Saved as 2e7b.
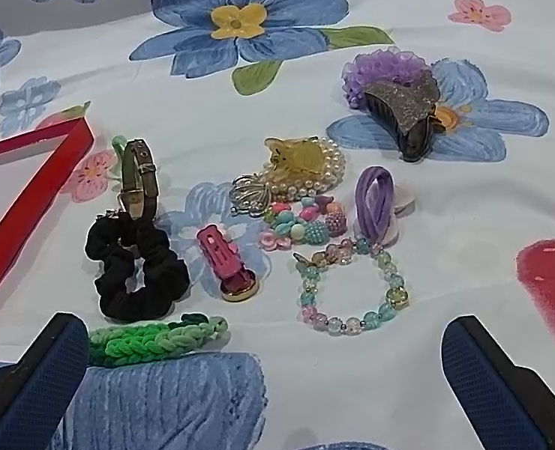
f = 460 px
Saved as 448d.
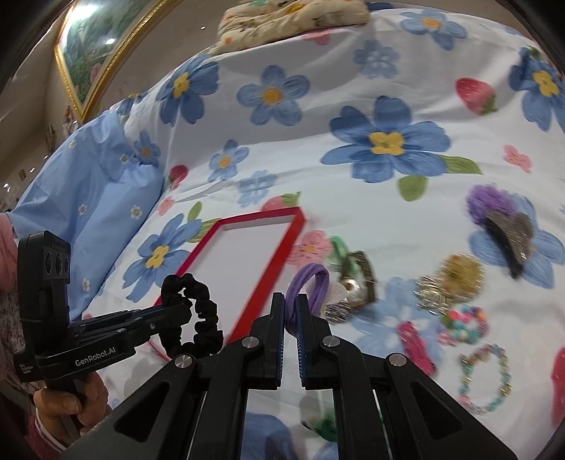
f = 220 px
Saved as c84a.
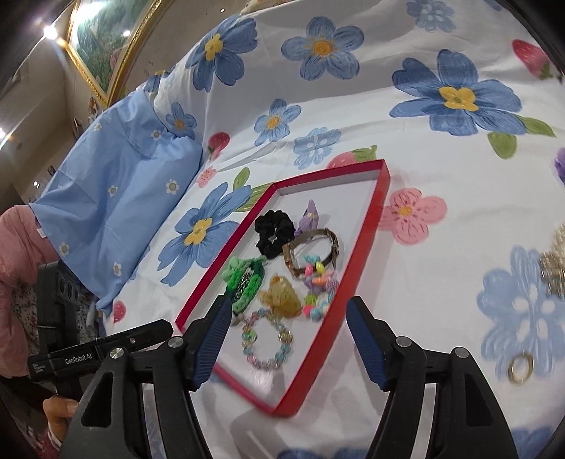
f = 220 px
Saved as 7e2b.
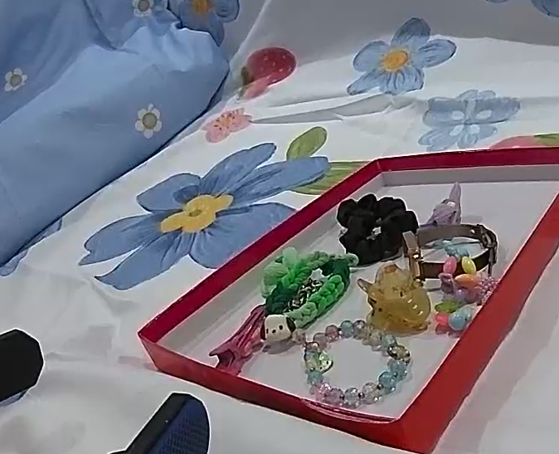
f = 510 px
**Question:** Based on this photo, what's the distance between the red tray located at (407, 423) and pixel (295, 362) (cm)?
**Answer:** 11.4 cm

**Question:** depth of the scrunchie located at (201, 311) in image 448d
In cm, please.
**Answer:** 18.9 cm

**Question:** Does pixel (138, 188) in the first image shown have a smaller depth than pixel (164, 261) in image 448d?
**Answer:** Yes

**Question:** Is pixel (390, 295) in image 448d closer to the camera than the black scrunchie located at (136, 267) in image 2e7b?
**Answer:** Yes

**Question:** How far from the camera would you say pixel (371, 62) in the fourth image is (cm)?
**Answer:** 65.5 cm

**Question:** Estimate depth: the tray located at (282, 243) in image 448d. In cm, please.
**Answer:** 29.7 cm

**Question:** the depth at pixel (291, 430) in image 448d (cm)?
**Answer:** 12.8 cm

